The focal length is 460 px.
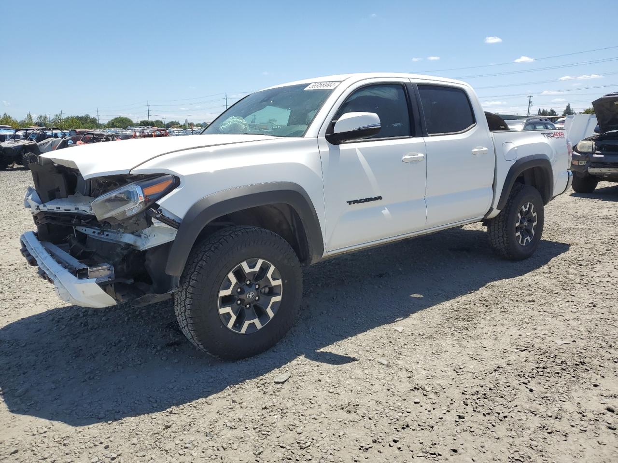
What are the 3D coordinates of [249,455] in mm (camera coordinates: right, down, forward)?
(-291, 1102, 2262)

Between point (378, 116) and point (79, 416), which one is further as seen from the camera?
point (378, 116)

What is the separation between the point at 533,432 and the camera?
7.80 feet

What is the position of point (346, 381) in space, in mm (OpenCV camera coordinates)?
(234, 940, 2877)

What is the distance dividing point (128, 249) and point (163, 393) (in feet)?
2.97

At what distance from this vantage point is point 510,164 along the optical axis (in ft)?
15.9

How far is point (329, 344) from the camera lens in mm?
3377

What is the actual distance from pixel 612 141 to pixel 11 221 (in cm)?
1135

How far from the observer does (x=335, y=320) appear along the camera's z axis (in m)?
3.79

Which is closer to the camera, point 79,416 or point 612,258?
point 79,416

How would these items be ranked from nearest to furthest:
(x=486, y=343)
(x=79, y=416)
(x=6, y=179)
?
(x=79, y=416) → (x=486, y=343) → (x=6, y=179)

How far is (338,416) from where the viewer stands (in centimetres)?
254

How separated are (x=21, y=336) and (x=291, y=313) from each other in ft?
6.90

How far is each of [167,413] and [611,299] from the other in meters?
3.86

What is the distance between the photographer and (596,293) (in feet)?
14.0

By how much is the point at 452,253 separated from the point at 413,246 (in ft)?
1.72

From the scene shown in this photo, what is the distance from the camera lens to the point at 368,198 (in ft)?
11.9

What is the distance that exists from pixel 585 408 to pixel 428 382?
854 mm

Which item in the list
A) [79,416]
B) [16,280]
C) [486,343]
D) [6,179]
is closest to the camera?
[79,416]

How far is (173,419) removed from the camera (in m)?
2.55

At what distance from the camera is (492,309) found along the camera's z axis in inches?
156

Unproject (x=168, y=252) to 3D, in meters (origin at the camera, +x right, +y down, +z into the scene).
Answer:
(-0.84, 0.13, 2.75)
